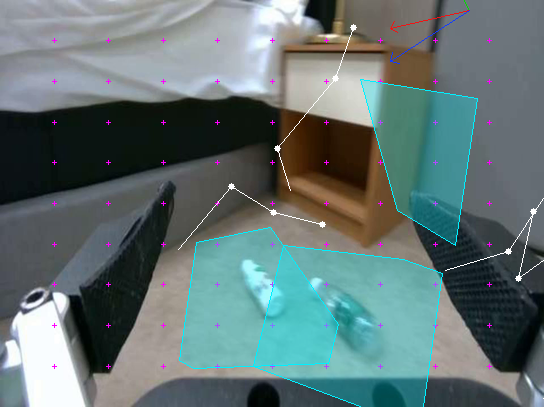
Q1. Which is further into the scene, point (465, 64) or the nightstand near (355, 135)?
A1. the nightstand near (355, 135)

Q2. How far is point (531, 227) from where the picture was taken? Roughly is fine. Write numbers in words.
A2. eight hundred forty-eight millimetres

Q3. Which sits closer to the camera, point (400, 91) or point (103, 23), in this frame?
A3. point (103, 23)

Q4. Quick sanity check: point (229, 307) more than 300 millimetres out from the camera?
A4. yes

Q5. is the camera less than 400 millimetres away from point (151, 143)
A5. no

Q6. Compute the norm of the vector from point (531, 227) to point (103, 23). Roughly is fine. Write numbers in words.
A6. one thousand two hundred twenty-one millimetres

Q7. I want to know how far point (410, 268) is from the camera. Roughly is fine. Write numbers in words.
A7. seven hundred fifty-nine millimetres

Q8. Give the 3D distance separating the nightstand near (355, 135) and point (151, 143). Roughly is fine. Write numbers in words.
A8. seven hundred seventy-seven millimetres

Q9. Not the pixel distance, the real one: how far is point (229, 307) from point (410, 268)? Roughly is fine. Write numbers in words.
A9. five hundred millimetres

